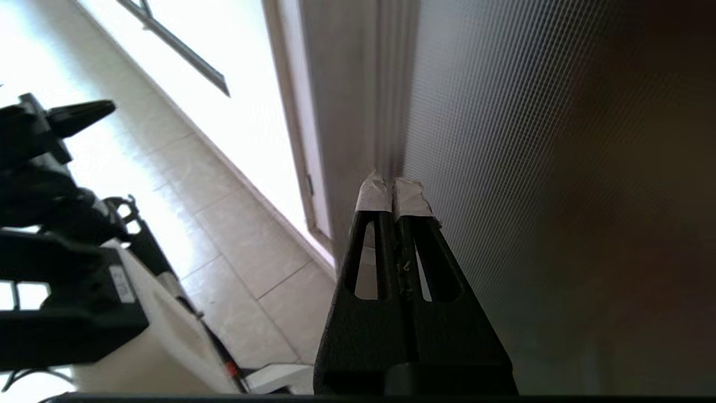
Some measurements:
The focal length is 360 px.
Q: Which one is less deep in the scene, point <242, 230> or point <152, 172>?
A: Point <242, 230>.
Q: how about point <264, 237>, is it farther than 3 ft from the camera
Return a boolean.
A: True
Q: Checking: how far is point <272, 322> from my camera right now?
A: 4.7 ft.
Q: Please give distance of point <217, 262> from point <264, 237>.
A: 0.8 ft.
